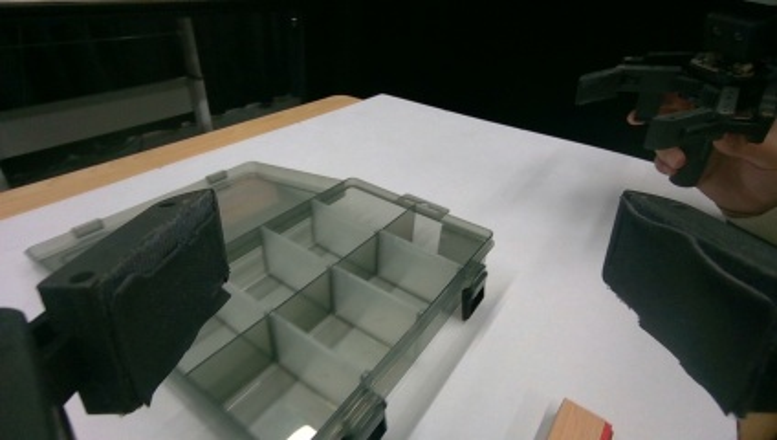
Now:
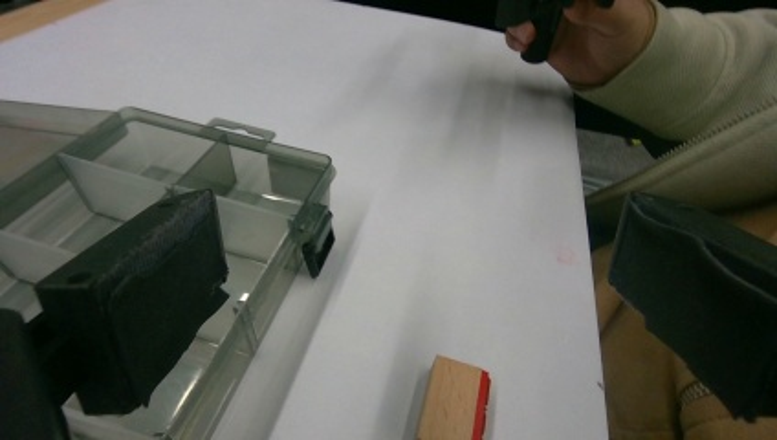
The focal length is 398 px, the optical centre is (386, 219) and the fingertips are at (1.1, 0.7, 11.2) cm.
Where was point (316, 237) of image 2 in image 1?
[474, 286]
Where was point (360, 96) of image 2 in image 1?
[513, 196]
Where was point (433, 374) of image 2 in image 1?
[559, 413]
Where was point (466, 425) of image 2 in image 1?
out of view
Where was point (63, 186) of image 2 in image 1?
[306, 219]
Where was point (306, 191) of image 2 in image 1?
[468, 254]
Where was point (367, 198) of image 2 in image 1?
[512, 274]
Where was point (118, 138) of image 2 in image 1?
[339, 197]
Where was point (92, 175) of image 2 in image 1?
[325, 215]
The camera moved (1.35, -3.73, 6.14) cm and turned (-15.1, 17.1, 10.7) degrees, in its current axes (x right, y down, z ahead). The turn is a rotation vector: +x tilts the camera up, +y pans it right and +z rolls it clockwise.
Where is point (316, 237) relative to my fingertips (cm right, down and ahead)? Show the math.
Same point in image 1: (474, 286)
Lens distortion: small
With the camera's turn undone = (474, 286) rotated by (15.1, -17.1, -10.7) degrees = (354, 174)
Parallax in y = 174 - 237 = -63 px
Pixels from centre = 174 - 219 = -45 px
Depth = (focal length × move down - pixels from centre × move ahead) / parallax = (398 × (-3.73) - (-45) × 6.14) / (-63) = (-1484.54 - (-276.3)) / (-63) = -1208.24 / (-63) = 19.2 cm
Right of the camera = (x - centre x) × depth / focal length = (316 - 386) × 19.2 / 398 = -3.4 cm
Down from the camera = (y - centre y) × depth / focal length = (237 - 219) × 19.2 / 398 = 0.9 cm
From the fingertips = (right, down, depth) - fingertips = (-3.4, 0.9, 19.2) - (1.1, 0.7, 11.2) = (-4.5, 0.2, 8.0) cm
Between the fingers? no
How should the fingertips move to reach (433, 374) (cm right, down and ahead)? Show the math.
Same point in image 1: (559, 413)
Lens distortion: small
With the camera's turn undone = (559, 413) rotated by (15.1, -17.1, -10.7) degrees = (442, 266)
Parallax in y = 266 - 374 = -108 px
Pixels from centre = 266 - 219 = 47 px
Depth = (focal length × move down - pixels from centre × move ahead) / parallax = (398 × (-3.73) - 47 × 6.14) / (-108) = (-1484.54 - 288.58) / (-108) = -1773.12 / (-108) = 16.4 cm
Right of the camera = (x - centre x) × depth / focal length = (433 - 386) × 16.4 / 398 = 1.9 cm
Down from the camera = (y - centre y) × depth / focal length = (374 - 219) × 16.4 / 398 = 6.4 cm
From the fingertips = (right, down, depth) - fingertips = (1.9, 6.4, 16.4) - (1.1, 0.7, 11.2) = (0.8, 5.7, 5.2) cm
Between the fingers? no
